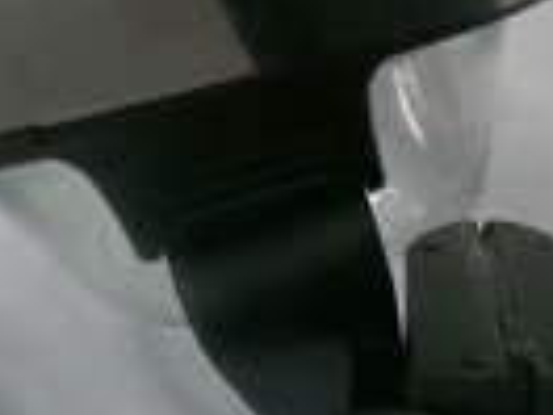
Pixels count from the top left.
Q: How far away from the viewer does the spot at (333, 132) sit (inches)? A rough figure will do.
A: It's 3in away.
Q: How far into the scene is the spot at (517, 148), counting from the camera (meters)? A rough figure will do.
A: Its depth is about 0.16m.
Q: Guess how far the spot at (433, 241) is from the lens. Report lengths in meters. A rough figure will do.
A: It's roughly 0.10m from the lens.
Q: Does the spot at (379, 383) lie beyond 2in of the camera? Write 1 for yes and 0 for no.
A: 1
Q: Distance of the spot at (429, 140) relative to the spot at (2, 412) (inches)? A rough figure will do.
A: About 4in, straight-line.
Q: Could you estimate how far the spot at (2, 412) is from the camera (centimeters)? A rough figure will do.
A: Depth: 17cm.
